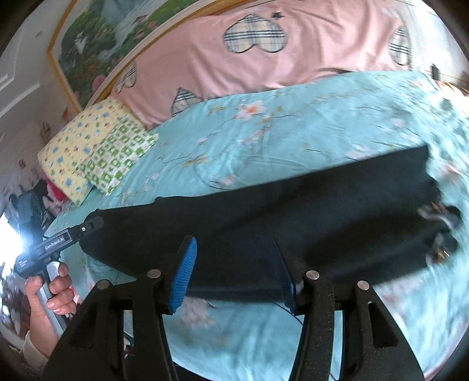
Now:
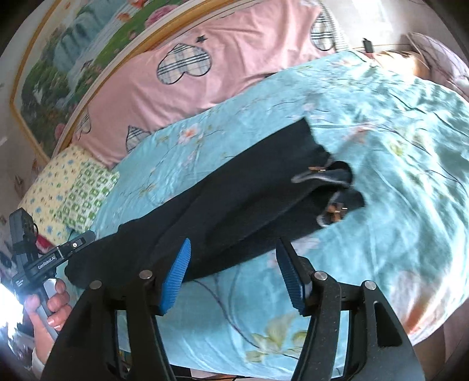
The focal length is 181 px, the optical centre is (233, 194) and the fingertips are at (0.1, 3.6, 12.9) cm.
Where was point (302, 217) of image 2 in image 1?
[415, 253]
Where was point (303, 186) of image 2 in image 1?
[427, 222]
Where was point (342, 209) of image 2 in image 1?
[444, 253]
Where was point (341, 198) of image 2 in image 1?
[443, 241]
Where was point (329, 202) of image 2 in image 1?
[435, 243]
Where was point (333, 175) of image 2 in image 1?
[452, 220]
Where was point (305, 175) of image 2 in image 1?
[430, 212]
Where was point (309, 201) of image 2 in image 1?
[422, 238]
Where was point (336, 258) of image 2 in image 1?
[430, 301]
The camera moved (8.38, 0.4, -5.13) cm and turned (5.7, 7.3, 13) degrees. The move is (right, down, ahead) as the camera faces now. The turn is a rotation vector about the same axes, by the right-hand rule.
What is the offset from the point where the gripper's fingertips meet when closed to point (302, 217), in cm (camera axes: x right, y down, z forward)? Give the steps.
In image 1: (415, 253)
Lens distortion: too large to triangulate
Estimated depth ≈ 15.0 cm
Right of the camera ≈ 6.1 cm
Down from the camera ≈ 2.0 cm
Offset = (right, down, depth) − fingertips = (6.1, 2.0, 15.0) − (0.1, 3.6, 12.9) = (6.0, -1.6, 2.1) cm
Between the fingers? no
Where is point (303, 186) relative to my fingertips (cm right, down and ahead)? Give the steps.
In image 1: (427, 222)
Lens distortion: too large to triangulate
Estimated depth ≈ 14.5 cm
Right of the camera ≈ 6.0 cm
Down from the camera ≈ -0.7 cm
Offset = (right, down, depth) − fingertips = (6.0, -0.7, 14.5) − (0.1, 3.6, 12.9) = (5.9, -4.3, 1.6) cm
Between the fingers? no
